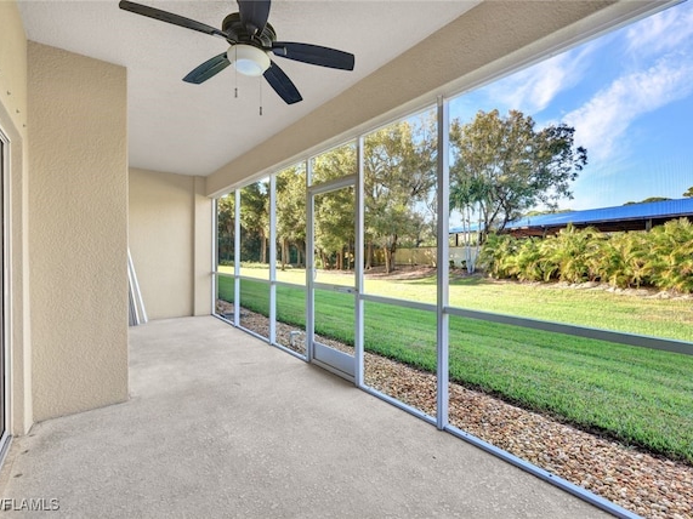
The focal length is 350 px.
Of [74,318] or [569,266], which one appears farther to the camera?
[74,318]

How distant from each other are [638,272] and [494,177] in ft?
3.40

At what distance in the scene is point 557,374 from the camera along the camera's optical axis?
2.65 m

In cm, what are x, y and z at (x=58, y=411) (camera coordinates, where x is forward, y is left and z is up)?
(288, 226, -120)

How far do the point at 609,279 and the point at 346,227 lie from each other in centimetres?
241

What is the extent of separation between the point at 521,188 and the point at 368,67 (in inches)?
65.9

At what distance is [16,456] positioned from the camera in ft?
7.53

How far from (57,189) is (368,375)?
3.14 m

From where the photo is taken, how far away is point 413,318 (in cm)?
373

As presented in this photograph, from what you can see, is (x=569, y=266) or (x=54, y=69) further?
(x=54, y=69)

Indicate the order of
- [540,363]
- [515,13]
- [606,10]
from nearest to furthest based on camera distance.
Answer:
[606,10] → [515,13] → [540,363]

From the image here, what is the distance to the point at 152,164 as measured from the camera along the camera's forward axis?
247 inches

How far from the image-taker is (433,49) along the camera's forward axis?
8.24ft

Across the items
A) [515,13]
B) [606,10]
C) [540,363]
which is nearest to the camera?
[606,10]

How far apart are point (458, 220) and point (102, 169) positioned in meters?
2.97

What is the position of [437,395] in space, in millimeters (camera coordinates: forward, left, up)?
(2638, -698, -1038)

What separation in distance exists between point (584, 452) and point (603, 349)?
2.27ft

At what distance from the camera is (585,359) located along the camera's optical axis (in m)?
2.47

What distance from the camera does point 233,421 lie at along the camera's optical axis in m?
2.73

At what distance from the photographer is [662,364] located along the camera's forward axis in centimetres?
202

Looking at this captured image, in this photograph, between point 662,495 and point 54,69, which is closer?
point 662,495

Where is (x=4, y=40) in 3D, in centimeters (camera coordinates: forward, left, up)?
(214, 199, 128)

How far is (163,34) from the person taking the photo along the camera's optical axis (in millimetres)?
2630
